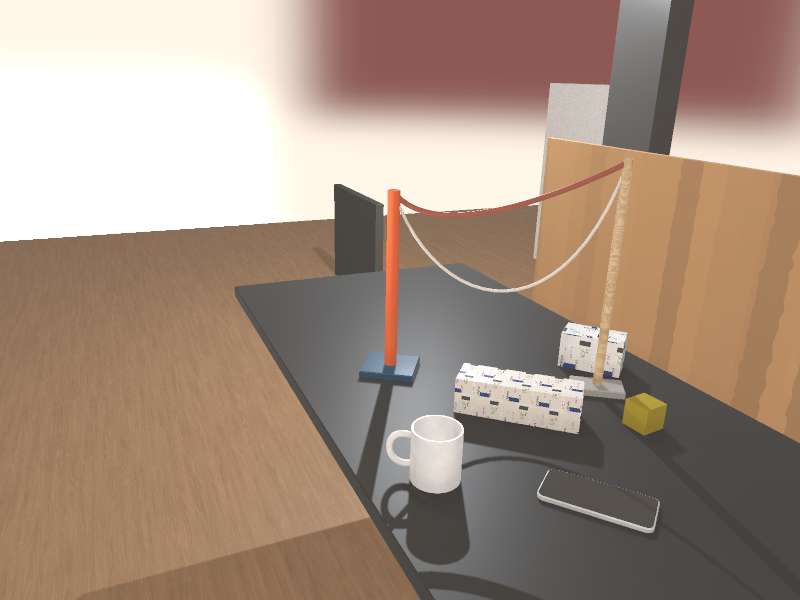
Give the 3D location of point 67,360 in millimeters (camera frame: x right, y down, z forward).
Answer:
(-1451, 264, 2786)

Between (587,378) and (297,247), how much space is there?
365.5cm

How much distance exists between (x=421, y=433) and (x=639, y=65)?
185.2 cm

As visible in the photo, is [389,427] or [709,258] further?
[709,258]

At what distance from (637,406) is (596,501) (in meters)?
0.248

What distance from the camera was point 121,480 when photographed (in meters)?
1.985

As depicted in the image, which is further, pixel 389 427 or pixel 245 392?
pixel 245 392

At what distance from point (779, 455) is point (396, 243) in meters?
0.732

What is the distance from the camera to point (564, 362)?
4.332 feet

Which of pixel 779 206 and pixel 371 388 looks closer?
pixel 371 388

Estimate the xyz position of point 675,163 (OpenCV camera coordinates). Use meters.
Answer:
(0.692, -0.343, 1.602)

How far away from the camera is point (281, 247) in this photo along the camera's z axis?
466.9 cm

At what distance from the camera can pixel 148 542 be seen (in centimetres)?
172.8

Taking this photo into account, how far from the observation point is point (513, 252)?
4696 millimetres

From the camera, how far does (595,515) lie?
0.869m

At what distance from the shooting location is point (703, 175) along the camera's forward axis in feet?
5.022

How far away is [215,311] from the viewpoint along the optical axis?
3.396 metres
